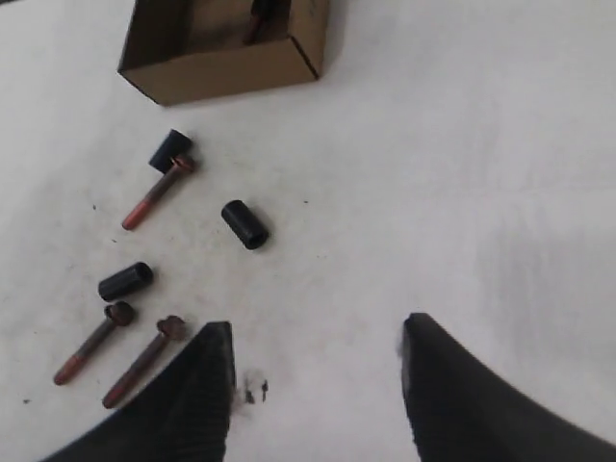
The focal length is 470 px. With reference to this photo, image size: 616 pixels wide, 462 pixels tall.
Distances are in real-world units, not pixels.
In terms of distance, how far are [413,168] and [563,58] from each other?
106 millimetres

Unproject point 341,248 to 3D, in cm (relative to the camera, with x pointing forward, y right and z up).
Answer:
(28.6, 1.8, -2.3)

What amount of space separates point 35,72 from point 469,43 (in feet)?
1.316

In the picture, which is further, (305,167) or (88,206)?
(88,206)

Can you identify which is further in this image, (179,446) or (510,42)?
(510,42)

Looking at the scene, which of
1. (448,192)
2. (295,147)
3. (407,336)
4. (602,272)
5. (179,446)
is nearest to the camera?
(179,446)

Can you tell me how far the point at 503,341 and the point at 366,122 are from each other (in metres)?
0.155

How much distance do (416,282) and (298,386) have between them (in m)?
0.088

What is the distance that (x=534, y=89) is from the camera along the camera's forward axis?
0.908 feet

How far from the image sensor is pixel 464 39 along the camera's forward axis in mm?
304

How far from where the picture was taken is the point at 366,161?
30.0 cm

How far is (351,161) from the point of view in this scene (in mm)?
304

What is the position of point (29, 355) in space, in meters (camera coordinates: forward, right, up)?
(0.342, -0.203, -0.104)

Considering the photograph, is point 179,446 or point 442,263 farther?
point 442,263

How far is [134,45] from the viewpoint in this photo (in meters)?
0.365

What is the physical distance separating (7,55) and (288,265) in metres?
0.406

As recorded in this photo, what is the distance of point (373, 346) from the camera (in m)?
0.260

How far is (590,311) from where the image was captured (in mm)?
229

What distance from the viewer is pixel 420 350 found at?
100 millimetres

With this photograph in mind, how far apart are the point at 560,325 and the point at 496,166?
9.1cm

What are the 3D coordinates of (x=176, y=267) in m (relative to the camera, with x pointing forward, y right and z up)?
(0.324, -0.093, -0.039)

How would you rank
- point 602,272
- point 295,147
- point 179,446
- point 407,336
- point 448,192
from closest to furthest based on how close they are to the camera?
point 179,446 → point 407,336 → point 602,272 → point 448,192 → point 295,147

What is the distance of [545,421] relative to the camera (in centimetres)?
7.3
